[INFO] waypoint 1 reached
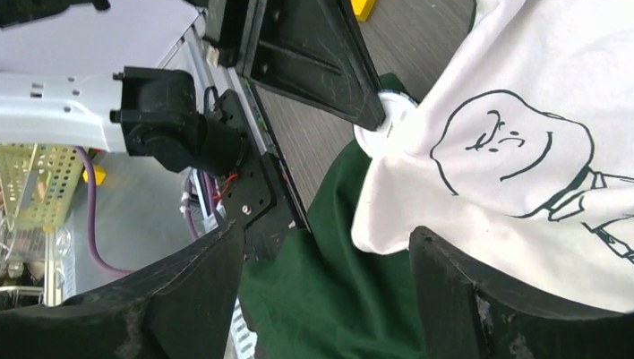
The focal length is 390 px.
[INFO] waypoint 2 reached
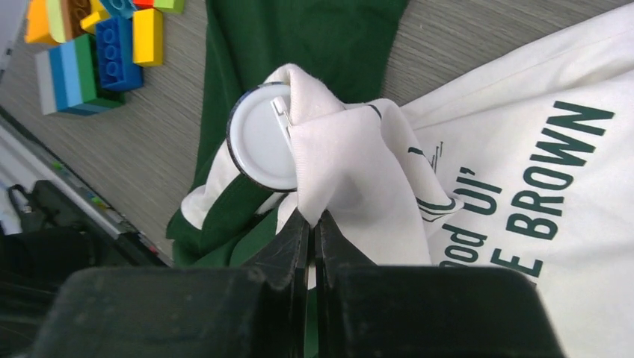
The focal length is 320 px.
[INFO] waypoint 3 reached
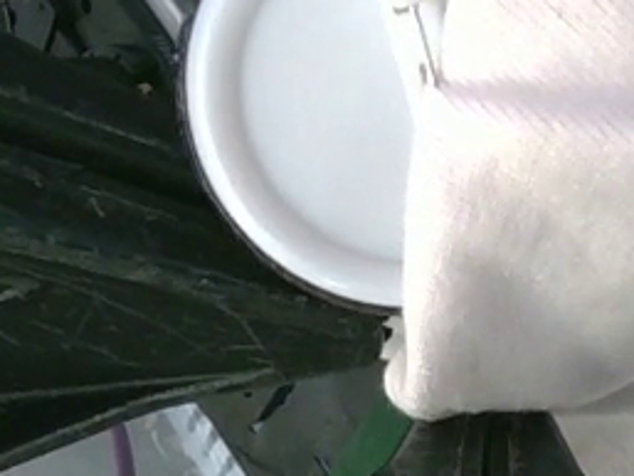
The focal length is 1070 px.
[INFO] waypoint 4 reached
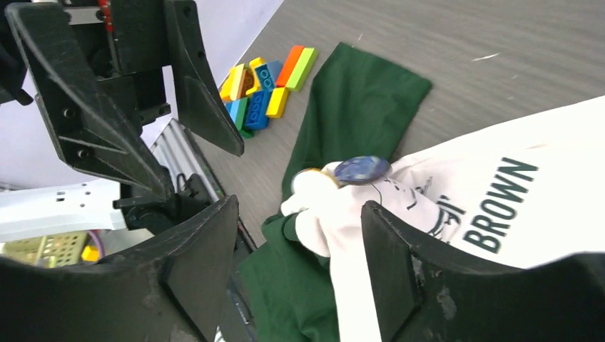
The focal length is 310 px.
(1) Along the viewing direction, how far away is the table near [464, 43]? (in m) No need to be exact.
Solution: 0.37 metres or so.
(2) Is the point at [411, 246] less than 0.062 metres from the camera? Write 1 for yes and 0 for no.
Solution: 0
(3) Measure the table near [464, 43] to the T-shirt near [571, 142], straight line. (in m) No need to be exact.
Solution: Around 0.17 metres, point to point.
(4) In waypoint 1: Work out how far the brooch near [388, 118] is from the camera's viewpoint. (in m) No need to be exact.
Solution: Its depth is about 0.22 metres.
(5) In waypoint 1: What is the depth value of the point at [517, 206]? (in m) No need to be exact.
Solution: It's roughly 0.24 metres from the lens.
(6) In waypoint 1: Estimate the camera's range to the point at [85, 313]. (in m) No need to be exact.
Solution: Around 0.06 metres.
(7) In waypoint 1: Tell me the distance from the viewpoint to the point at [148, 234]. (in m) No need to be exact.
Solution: Somewhere near 0.58 metres.
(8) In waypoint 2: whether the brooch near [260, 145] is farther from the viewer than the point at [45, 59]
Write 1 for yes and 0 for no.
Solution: 0
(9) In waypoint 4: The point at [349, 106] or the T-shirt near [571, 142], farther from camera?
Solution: Farther: the point at [349, 106]
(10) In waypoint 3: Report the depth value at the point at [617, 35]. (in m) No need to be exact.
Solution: About 0.09 metres from the camera.
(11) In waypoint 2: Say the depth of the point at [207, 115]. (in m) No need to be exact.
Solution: Somewhere near 0.29 metres.
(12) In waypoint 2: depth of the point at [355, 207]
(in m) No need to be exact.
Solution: 0.14 metres.
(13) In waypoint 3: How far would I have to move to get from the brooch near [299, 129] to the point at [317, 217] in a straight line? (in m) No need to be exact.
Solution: 0.01 metres or so.
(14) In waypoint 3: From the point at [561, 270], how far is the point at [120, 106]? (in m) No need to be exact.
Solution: My estimate is 0.05 metres.
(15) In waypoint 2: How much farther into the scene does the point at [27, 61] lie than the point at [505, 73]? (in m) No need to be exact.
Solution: Roughly 0.17 metres.
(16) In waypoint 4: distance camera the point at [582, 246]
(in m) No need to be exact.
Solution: Depth: 0.25 metres.
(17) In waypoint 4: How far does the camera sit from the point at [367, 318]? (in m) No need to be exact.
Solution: That's 0.32 metres.
